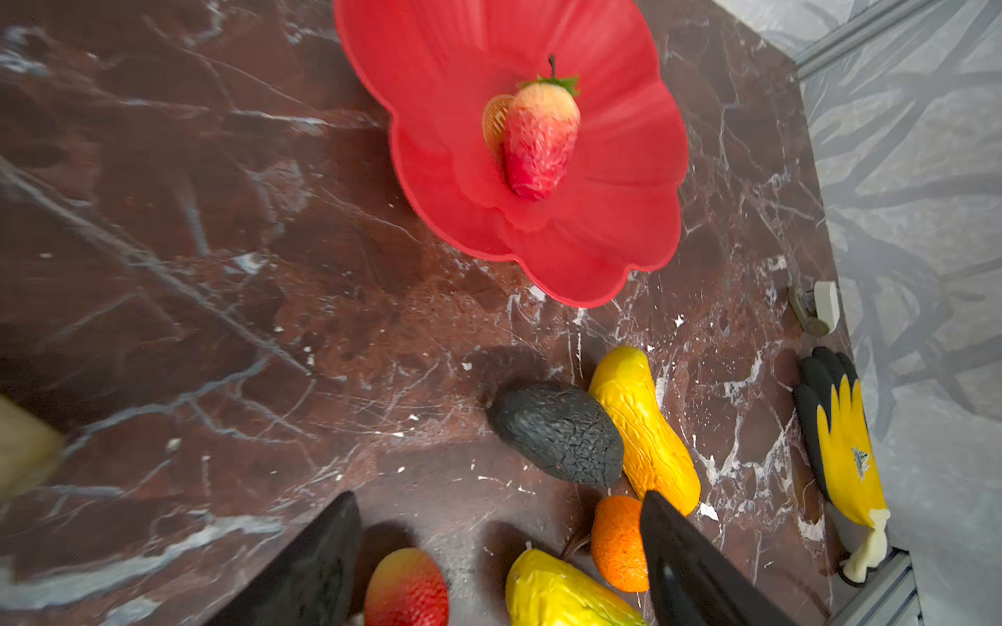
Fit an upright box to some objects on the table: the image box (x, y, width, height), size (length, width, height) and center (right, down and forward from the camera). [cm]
- dark green avocado: [488, 382, 136, 105]; [8.3, 4.4, 4.8]; [2.9, 6.5, 21.4] cm

